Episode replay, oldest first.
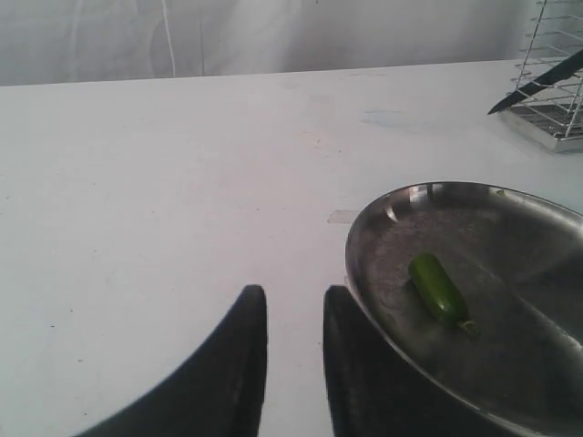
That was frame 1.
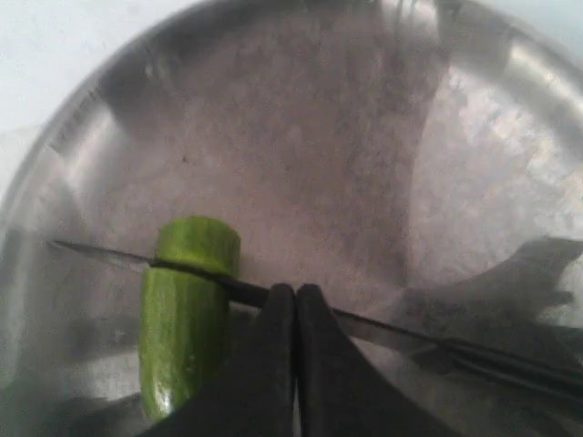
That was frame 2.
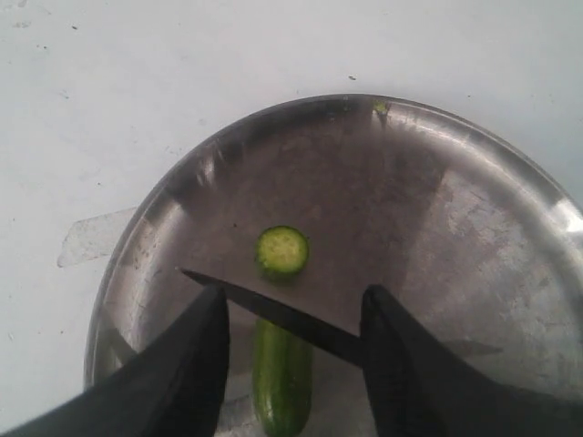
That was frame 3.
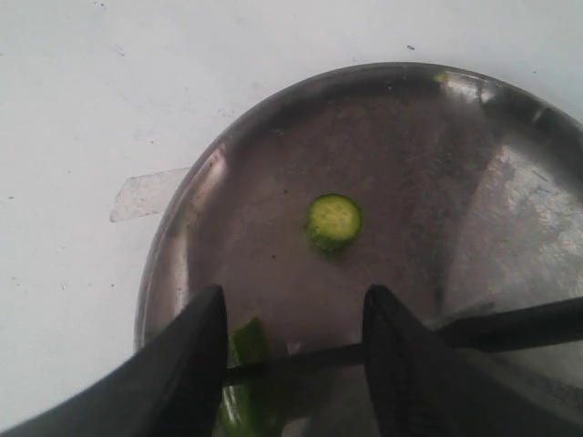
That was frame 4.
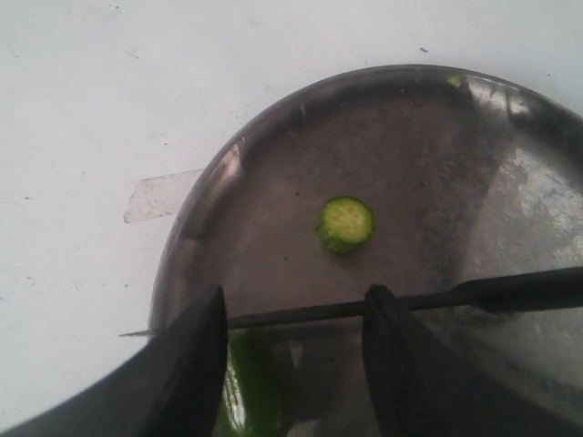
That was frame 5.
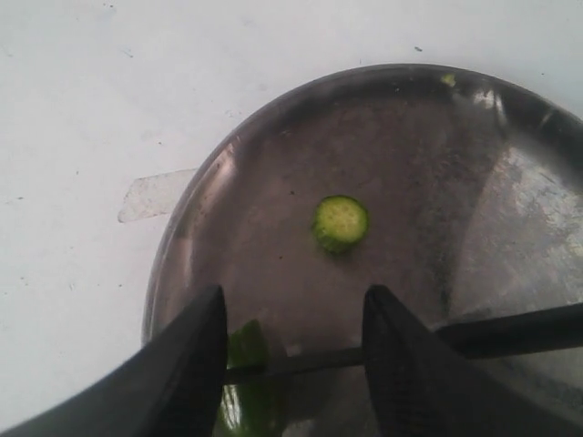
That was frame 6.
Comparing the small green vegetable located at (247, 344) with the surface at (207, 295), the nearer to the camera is the surface at (207, 295).
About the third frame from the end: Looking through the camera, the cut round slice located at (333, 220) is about 19.8 cm away.
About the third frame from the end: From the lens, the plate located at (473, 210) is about 22.6 cm away.
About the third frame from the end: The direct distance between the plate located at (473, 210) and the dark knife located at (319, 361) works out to 10.8 cm.
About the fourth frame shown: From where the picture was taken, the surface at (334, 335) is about 19.3 cm away.
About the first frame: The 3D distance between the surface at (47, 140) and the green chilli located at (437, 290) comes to 44.5 cm.
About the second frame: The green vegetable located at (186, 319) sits 11.6 cm from the camera.
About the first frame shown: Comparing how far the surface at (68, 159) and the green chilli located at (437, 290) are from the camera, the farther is the surface at (68, 159).
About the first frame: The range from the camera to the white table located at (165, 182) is 44.9 cm.
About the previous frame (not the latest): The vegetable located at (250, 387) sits 17.0 cm from the camera.
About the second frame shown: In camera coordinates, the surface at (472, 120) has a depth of 19.1 cm.
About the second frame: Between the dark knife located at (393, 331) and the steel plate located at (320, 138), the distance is 7.6 cm.
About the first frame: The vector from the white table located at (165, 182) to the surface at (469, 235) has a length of 29.2 cm.
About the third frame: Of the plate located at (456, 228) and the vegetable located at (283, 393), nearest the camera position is the vegetable.
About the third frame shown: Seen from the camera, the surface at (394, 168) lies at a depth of 24.9 cm.
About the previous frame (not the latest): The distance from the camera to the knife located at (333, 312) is 19.6 cm.
